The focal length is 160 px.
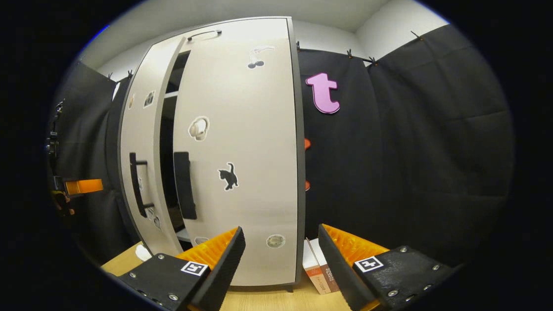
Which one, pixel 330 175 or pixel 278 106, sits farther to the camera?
pixel 330 175

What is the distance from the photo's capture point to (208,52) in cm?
32.2

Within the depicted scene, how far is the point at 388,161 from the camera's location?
0.838 m

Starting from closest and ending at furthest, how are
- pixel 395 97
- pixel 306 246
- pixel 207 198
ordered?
pixel 207 198 < pixel 306 246 < pixel 395 97

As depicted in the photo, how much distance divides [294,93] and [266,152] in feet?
0.548

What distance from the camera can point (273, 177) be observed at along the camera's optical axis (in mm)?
324

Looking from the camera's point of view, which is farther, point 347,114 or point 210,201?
point 347,114

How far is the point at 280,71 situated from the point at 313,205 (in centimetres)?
74.8

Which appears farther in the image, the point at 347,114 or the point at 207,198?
the point at 347,114

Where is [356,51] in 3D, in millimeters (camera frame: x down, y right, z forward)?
(-1056, 712, 983)

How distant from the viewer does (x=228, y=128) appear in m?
0.314

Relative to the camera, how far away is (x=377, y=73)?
35.60 inches

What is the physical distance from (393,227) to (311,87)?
1148 millimetres

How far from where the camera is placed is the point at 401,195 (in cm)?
71.8

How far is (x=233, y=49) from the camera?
0.325 metres

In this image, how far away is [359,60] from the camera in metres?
0.950

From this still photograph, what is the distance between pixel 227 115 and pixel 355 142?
783mm

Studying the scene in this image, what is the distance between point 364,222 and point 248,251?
82.4 cm

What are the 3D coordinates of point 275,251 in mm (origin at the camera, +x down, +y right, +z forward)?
(276, -4, 333)

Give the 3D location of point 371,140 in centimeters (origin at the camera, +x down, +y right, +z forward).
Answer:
(-10.3, 59.4, 85.8)

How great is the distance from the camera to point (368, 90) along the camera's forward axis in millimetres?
905

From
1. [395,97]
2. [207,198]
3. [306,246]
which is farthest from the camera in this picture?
[395,97]

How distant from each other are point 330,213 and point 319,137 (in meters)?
0.495
